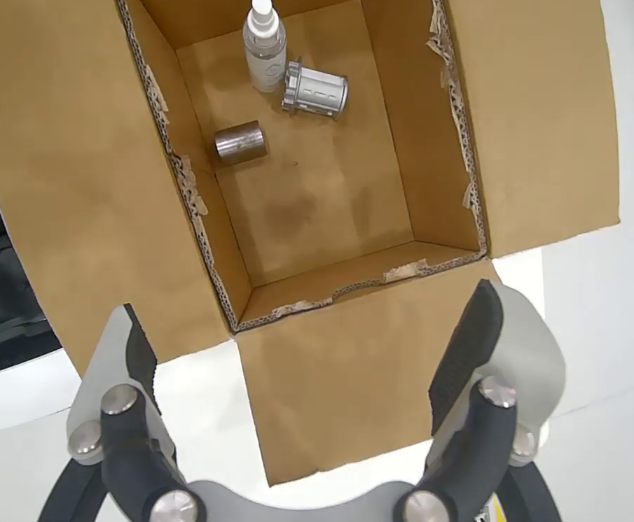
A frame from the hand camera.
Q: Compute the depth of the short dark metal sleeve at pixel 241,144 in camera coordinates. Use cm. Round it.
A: 37 cm
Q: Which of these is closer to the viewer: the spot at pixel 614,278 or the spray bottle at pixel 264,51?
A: the spray bottle at pixel 264,51
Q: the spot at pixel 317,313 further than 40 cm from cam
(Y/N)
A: N
